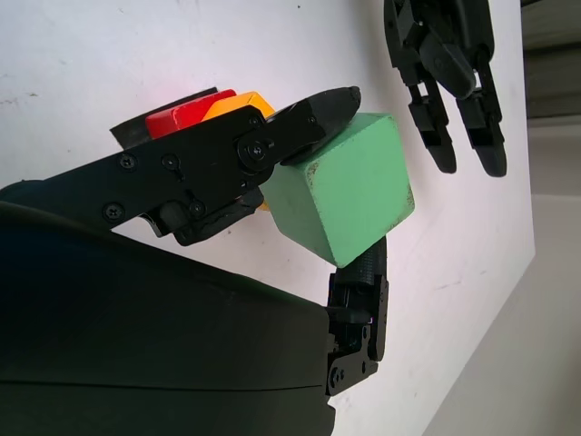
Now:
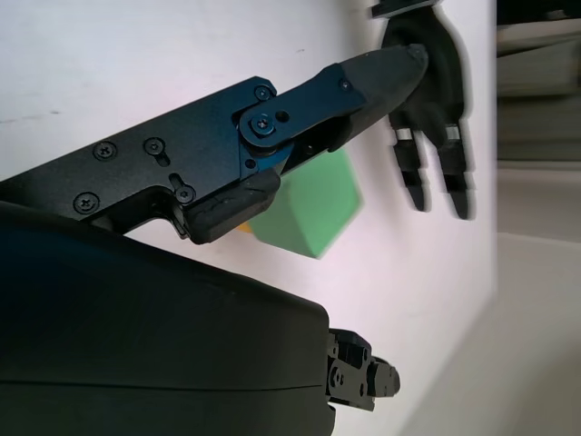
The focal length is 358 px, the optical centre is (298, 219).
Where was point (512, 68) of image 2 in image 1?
[544, 14]
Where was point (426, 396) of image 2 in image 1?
[465, 369]
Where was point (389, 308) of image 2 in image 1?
[419, 280]
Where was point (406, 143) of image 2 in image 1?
[423, 100]
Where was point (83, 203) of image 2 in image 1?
on the gripper
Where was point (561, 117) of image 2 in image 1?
out of view
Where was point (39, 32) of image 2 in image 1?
out of view
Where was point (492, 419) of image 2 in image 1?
[538, 389]
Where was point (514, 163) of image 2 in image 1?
[548, 120]
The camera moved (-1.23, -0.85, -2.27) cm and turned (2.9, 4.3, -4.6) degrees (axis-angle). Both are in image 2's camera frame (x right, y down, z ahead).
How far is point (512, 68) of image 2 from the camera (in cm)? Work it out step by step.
In image 1: (544, 14)
Lens distortion: small
Corrected for the turn = (544, 14) rotated by (-2.9, -4.3, 4.6) degrees = (514, 64)
Disparity in y = 64 - 68 = -4 px, too small to triangulate
Estimated depth ≈ 217.7 cm
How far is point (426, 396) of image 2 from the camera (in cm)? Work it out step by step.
In image 1: (465, 369)
Lens distortion: small
Corrected for the turn = (465, 369) rotated by (-2.9, -4.3, 4.6) degrees = (424, 398)
Disparity in x = 424 - 426 = -2 px, too small to triangulate
Estimated depth ≈ 69.9 cm
